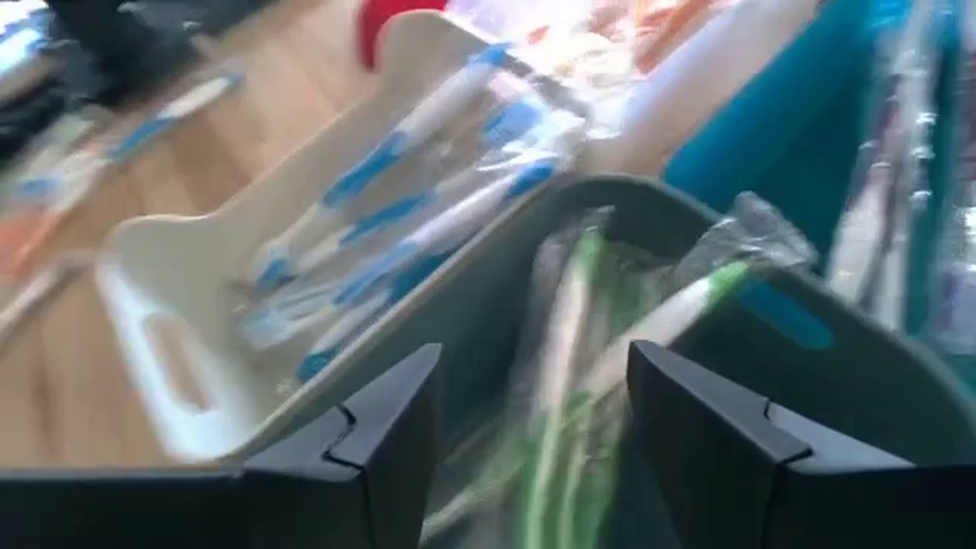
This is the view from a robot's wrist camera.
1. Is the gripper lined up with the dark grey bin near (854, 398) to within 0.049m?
No
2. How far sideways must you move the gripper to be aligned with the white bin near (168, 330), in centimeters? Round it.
Left by 16cm
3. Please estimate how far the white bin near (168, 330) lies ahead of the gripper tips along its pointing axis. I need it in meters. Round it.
Approx. 0.10m
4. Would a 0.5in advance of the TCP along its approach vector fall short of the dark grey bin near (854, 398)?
Yes
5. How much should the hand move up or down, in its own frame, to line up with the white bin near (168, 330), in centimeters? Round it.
Down by 5cm
